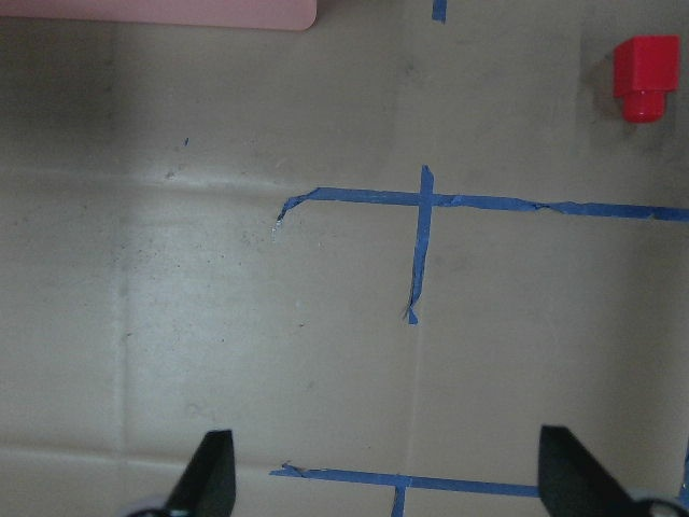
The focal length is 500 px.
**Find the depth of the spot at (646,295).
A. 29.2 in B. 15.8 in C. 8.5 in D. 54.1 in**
B

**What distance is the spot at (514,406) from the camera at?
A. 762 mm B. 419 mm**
B

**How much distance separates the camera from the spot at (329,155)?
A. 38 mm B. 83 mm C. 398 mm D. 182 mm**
C

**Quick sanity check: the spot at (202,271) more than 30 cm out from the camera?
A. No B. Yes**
B

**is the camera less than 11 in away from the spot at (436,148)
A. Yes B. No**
B

